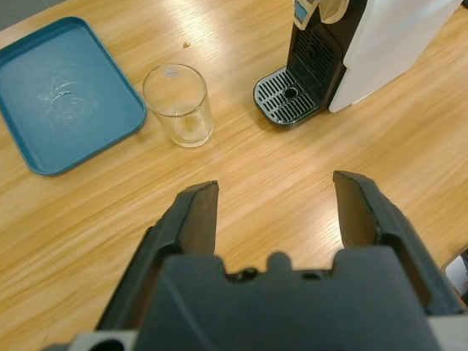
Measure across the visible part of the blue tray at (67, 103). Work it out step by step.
Physical size ≈ 17.2 cm
Opposite edges: (6, 124), (116, 64)
Size in the image = √((116 - 6)² + (124 - 64)²) = 125 px
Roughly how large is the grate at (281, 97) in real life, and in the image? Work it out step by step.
Physical size ≈ 8.1 cm
Opposite edges: (267, 77), (298, 120)
Size in the image = √((298 - 267)² + (120 - 77)²) = 53 px
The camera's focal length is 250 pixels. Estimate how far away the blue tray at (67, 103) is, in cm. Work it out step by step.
Distance from the camera = focal length · physical size / size in the image = 250 · 17.2 / 125 = 34.4 cm
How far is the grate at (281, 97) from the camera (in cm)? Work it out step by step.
Distance from the camera = focal length · physical size / size in the image = 250 · 8.1 / 53 = 38.2 cm
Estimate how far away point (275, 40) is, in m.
0.415
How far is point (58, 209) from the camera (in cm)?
32.1
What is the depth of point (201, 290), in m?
0.054
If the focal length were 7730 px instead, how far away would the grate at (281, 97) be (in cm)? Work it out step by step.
Distance from the camera = focal length · physical size / size in the image = 7730 · 8.1 / 53 = 1181.4 cm
